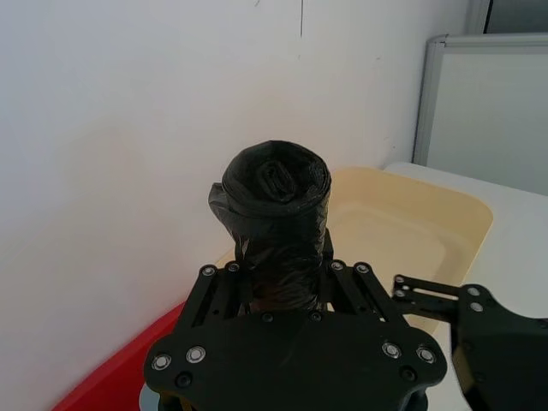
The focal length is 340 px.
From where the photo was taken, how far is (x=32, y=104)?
238 millimetres

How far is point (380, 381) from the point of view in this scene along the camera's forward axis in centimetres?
9.1

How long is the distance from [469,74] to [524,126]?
0.502 ft

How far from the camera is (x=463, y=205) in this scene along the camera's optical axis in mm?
483

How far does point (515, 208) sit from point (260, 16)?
505 mm

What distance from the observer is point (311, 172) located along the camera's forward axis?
0.13 metres

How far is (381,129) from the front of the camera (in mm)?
678

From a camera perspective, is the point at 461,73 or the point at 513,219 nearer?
the point at 513,219

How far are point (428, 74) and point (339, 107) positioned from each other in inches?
13.62

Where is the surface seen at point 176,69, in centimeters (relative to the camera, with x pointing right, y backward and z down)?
(-9.1, -31.2, -13.0)

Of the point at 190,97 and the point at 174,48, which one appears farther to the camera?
the point at 190,97

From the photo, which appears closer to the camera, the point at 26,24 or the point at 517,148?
the point at 26,24

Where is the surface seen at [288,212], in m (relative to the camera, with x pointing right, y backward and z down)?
(0.005, -0.120, 0.001)

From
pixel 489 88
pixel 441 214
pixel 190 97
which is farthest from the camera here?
pixel 489 88

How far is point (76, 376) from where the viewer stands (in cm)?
33.0

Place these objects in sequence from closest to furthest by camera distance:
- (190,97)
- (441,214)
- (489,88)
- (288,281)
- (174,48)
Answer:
(288,281)
(174,48)
(190,97)
(441,214)
(489,88)

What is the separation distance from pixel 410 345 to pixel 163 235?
303 mm

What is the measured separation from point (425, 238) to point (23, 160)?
51.2 centimetres

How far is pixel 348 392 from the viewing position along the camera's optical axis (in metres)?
0.09

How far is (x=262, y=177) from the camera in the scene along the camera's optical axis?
0.13 m

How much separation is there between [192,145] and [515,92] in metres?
0.67

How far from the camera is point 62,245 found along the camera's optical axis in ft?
0.93

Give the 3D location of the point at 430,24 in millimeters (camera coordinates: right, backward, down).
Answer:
(328, -703, -390)
